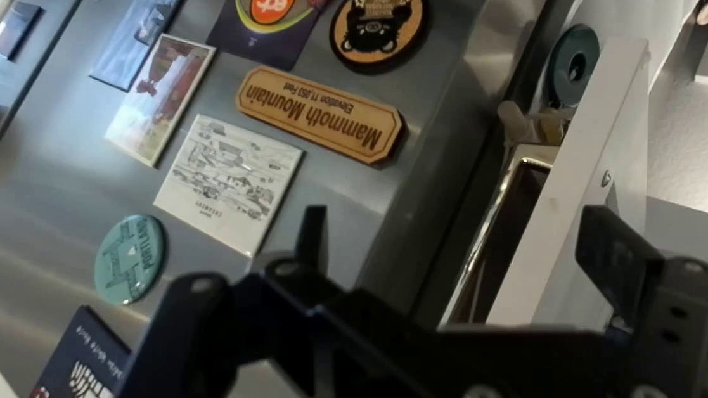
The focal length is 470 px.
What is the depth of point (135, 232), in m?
0.29
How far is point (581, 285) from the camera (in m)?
0.27
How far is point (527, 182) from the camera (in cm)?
26.8
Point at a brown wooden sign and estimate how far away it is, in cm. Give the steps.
Location: (319, 114)
Endpoints: (310, 140), (330, 87)
Size in the image = √((330 − 310)² + (140 − 87)²) = 57 px
Actual size ≈ 3.1 cm
Depth = focal length × actual size / size in the image = 470 × 3.1 / 57 = 25.6 cm
